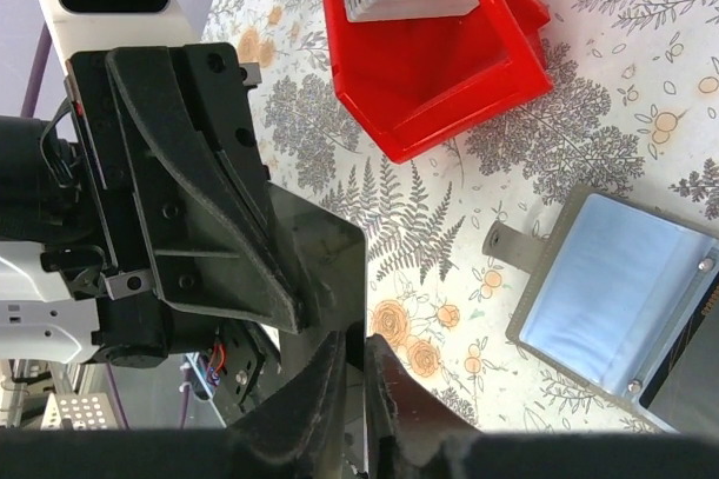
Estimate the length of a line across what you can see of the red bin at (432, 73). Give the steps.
Actual size ≈ 13.4 cm
Edges: (333, 76), (547, 76)
Size in the image = 547 - 333 = 214 px
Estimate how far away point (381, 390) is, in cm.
9.7
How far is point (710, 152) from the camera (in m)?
0.253
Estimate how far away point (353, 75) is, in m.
0.338
